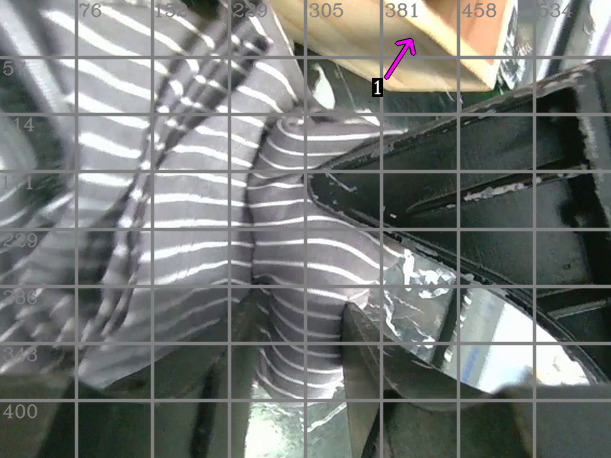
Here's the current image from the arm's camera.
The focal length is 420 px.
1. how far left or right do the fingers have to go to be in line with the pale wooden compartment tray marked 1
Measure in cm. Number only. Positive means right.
+3.4
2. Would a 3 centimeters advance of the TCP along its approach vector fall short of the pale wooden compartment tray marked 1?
yes
